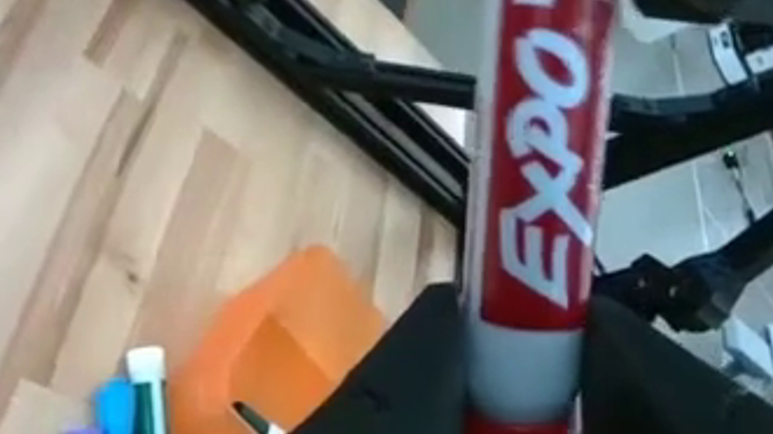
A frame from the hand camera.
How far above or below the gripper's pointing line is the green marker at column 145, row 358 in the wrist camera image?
6.3 in down
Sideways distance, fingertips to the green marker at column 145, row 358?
7.0 in to the left
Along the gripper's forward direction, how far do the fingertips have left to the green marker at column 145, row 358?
9.6 in
